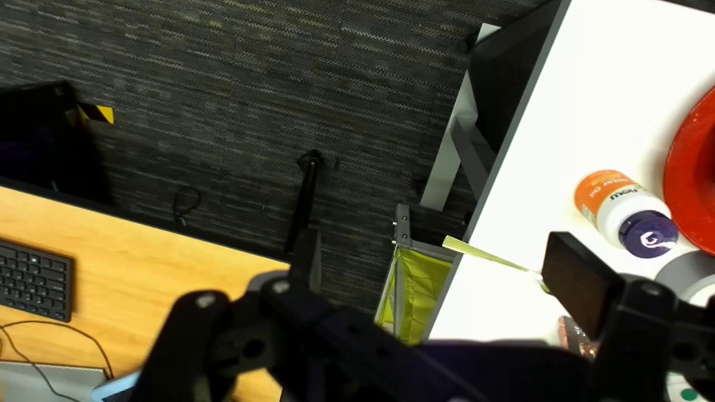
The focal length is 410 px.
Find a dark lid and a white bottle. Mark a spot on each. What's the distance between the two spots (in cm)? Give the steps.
Dark lid: pixel (648, 234), depth ≈ 40.9 cm
White bottle: pixel (620, 209), depth ≈ 42.2 cm
Gap in the image plane ≈ 3.2 cm
Depth gap = 42.2 − 40.9 = 1.3 cm
Total distance = √(gap in the image plane² + depth gap²) = √(3.2² + 1.3²) = 3.5 cm
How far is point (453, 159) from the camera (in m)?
1.223
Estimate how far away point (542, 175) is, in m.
0.492
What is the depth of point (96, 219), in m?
0.645
